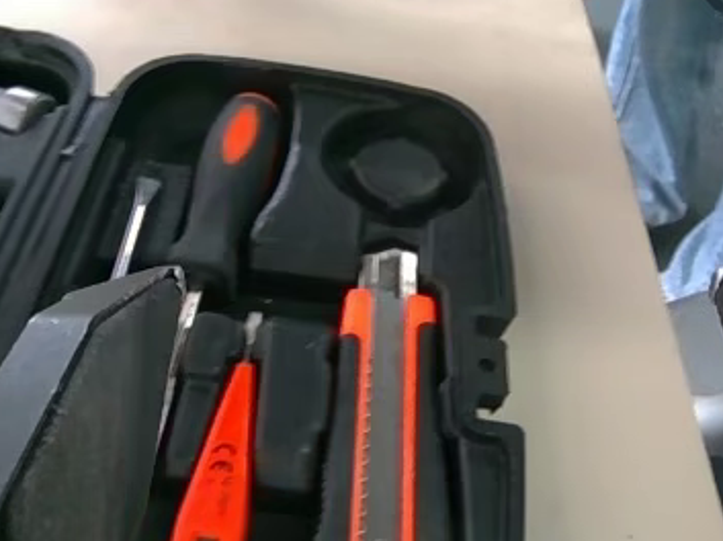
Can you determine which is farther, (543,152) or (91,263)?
(543,152)

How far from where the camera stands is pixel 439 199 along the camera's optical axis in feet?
0.937

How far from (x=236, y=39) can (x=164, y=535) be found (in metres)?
0.223

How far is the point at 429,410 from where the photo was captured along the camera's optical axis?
0.750 ft

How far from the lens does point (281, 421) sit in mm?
221

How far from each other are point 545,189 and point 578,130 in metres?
0.043

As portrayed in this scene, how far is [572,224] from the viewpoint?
1.018ft

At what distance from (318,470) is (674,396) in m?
0.125

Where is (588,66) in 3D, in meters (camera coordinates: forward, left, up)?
(0.376, -0.107, 0.096)

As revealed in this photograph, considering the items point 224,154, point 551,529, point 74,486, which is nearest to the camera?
point 74,486

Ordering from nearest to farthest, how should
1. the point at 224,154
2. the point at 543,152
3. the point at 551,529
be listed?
the point at 551,529 → the point at 224,154 → the point at 543,152

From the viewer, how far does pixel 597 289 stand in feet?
0.955

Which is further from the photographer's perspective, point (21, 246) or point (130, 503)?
point (21, 246)

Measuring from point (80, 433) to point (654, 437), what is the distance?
0.729ft

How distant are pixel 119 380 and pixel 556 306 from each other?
0.223 meters

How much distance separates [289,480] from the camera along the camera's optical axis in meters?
0.216

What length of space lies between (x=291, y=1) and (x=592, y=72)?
14.4 centimetres

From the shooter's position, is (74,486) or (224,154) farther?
(224,154)

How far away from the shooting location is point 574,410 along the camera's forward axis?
25.9cm

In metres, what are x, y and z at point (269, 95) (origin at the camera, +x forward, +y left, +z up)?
(0.310, 0.035, 0.067)

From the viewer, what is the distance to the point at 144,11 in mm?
359

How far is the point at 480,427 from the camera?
8.60 inches

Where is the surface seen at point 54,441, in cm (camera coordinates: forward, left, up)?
(6.7, 2.5, -1.4)
